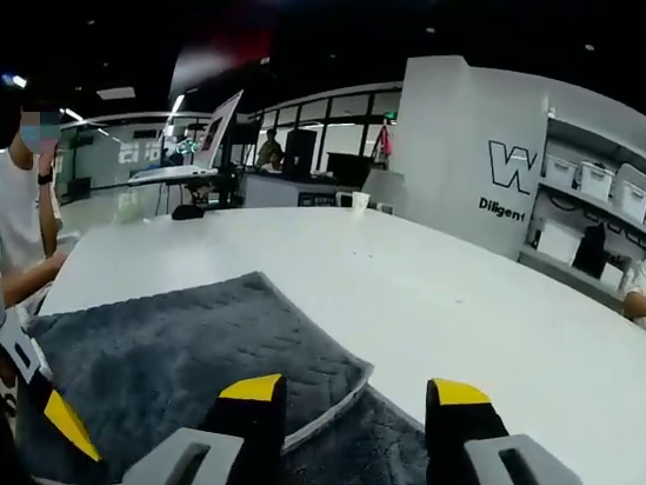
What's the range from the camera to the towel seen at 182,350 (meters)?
0.18 meters.

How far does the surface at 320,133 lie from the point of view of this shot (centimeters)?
463 centimeters.

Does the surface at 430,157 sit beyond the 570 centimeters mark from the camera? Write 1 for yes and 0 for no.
0

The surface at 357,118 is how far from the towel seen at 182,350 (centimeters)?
447 centimeters.

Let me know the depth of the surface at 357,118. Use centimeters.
396 centimeters.

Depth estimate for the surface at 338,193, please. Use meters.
2.64 meters.

